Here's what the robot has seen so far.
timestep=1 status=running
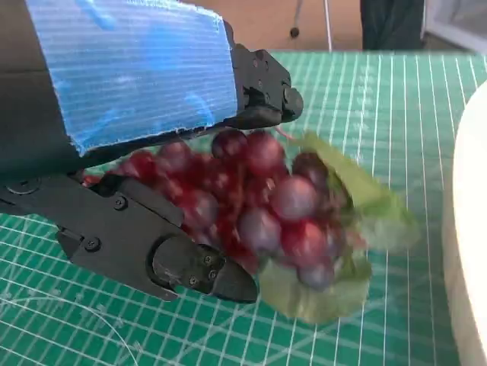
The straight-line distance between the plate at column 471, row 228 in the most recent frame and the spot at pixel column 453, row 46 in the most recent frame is 2.001 m.
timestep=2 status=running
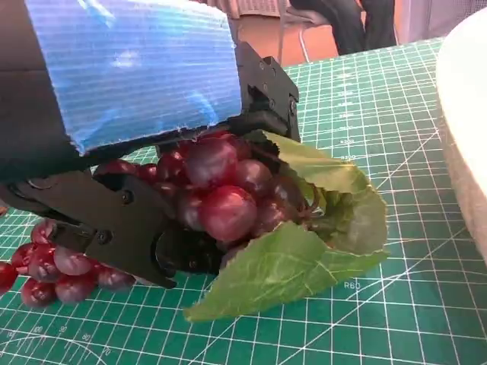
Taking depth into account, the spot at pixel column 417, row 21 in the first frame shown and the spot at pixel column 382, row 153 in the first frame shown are 1.442 m apart.
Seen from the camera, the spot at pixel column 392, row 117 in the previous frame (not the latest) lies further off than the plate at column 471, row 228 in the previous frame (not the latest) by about 0.118 m.
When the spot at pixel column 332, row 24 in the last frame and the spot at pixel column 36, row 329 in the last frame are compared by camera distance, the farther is the spot at pixel column 332, row 24 in the last frame.
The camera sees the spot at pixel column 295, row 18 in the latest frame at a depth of 1.663 m.
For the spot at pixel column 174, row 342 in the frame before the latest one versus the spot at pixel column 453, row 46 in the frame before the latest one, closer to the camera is the spot at pixel column 174, row 342 in the frame before the latest one.
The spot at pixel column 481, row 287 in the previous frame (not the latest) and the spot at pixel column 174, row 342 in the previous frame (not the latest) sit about 0.125 m from each other.
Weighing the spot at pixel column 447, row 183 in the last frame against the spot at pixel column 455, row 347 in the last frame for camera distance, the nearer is the spot at pixel column 455, row 347 in the last frame.
